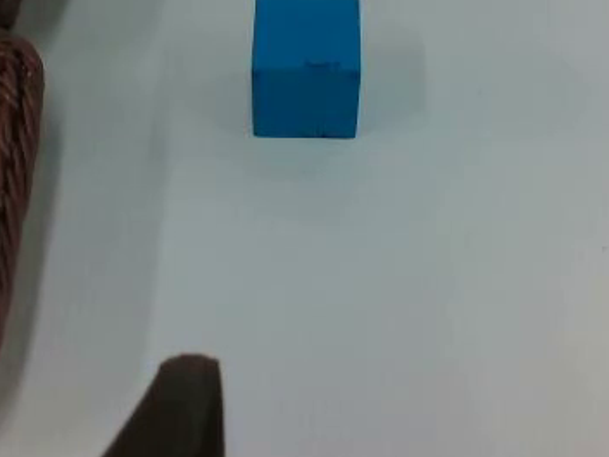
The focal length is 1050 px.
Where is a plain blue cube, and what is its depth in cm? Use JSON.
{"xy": [307, 59], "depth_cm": 46.6}
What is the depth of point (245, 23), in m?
0.552
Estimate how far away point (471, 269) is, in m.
0.451
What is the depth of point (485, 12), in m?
0.555
